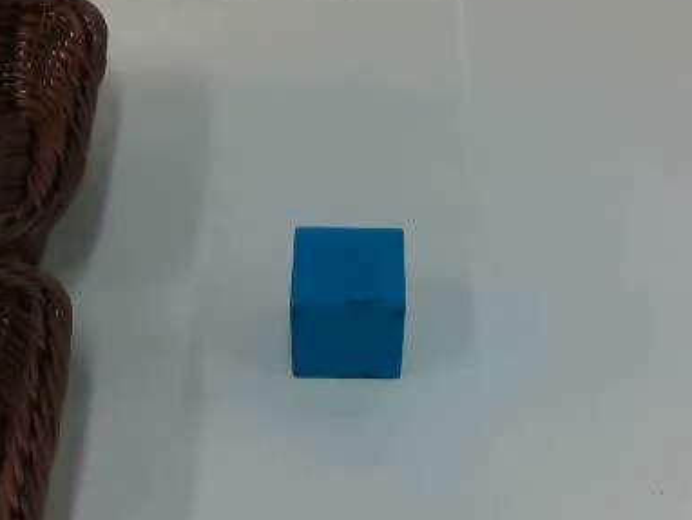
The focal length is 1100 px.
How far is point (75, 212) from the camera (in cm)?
57.3
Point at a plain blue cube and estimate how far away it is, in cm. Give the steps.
Pixel: (345, 269)
Edge pixels: (347, 229), (347, 377)
Apparent size = 377 − 229 = 148 px
Physical size ≈ 6.6 cm
Distance from the camera = focal length × physical size ÷ apparent size = 1100 × 6.6 ÷ 148 = 49.1 cm
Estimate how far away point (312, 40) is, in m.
0.672
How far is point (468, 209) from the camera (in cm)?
57.2
